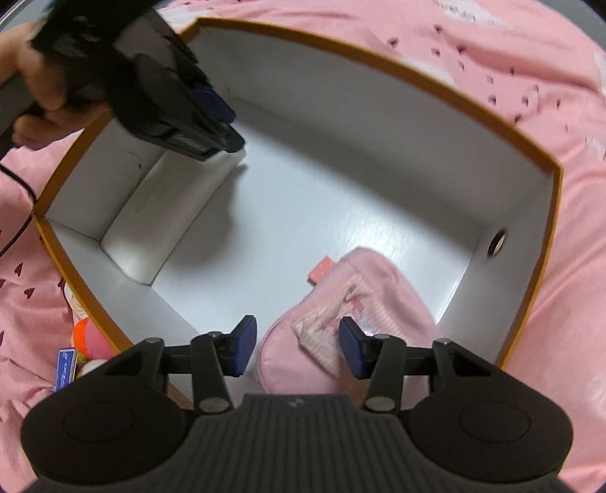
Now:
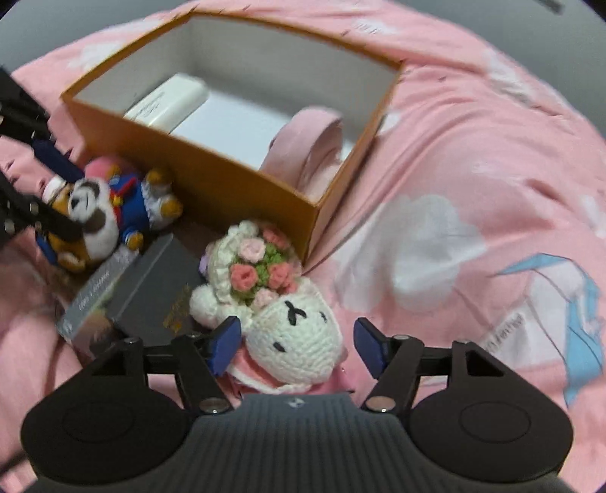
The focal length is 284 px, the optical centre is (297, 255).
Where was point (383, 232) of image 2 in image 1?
hidden
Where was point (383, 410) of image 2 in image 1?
on the gripper
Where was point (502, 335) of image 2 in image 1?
out of view
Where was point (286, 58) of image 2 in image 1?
[364, 103]
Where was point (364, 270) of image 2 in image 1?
hidden
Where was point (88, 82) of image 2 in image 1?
[71, 179]
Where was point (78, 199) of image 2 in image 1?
hidden
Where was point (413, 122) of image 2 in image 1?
hidden
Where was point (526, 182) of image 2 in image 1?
out of view
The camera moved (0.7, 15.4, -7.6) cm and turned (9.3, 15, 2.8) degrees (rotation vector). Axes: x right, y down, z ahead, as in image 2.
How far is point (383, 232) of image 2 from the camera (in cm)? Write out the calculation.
In image 1: hidden, so can't triangulate
Depth by eye ≈ 22.4 cm
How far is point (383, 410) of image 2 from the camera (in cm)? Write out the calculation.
In image 1: it moves with the camera, so can't triangulate
Depth by eye ≈ 5.3 cm
